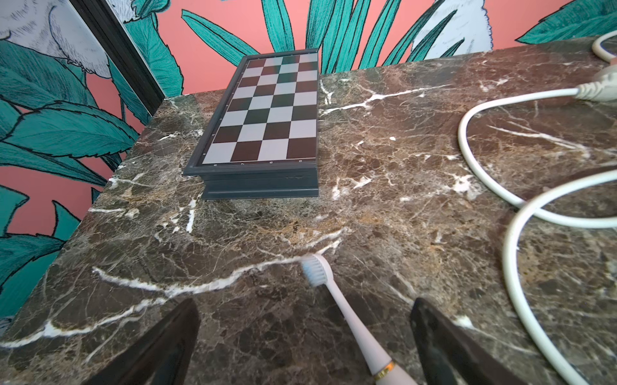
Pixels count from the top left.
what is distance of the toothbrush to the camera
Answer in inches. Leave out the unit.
4.5

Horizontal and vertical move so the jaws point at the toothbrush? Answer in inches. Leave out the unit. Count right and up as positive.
[1.8, -1.9]

